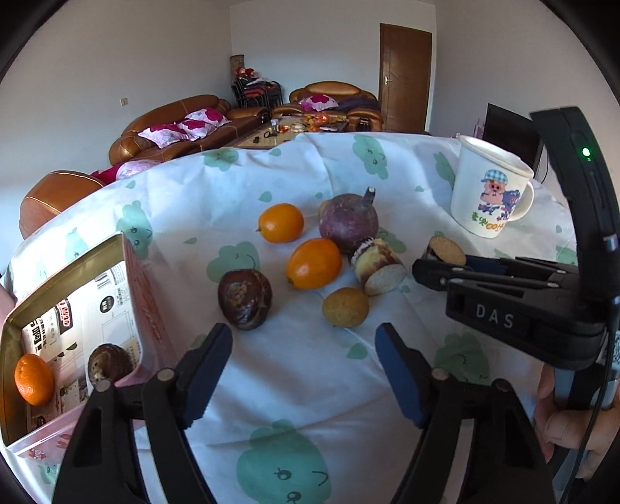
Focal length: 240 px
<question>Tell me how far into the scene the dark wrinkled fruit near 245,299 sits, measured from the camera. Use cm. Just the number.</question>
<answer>14.1</answer>
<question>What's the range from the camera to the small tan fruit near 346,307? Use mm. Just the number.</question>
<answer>139</answer>
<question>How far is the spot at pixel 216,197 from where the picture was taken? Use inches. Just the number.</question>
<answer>8.9</answer>
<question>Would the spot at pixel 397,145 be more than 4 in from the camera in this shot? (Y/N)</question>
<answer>Y.</answer>
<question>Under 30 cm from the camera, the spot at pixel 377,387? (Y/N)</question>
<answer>Y.</answer>
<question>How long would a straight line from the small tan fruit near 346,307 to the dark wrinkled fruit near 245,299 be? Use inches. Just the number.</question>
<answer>2.4</answer>
